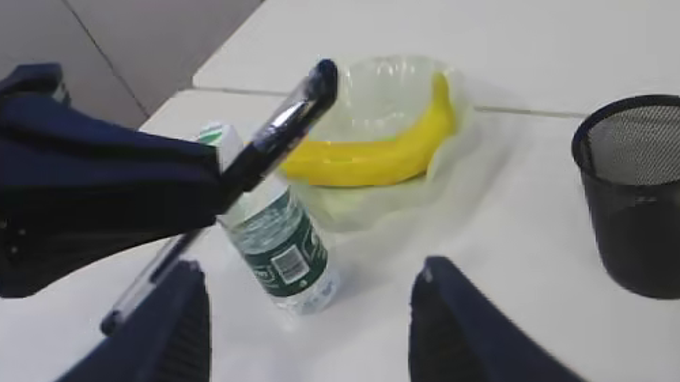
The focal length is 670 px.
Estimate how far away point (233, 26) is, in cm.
170.5
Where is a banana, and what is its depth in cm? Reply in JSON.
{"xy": [397, 159], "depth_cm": 59.5}
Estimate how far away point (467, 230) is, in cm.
54.2
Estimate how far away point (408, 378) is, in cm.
46.4
